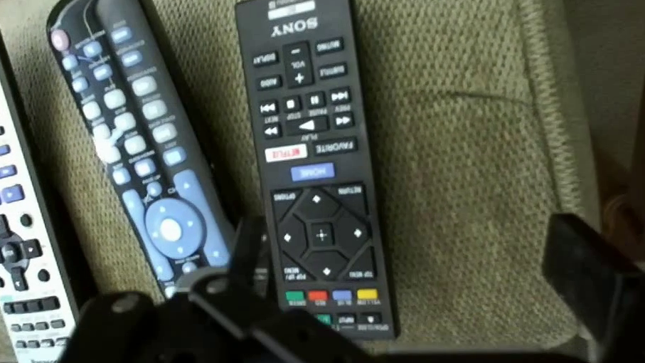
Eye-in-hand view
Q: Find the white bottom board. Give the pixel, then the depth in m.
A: I don't see the white bottom board anywhere in the frame.
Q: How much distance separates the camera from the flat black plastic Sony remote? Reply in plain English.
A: Roughly 0.174 m.
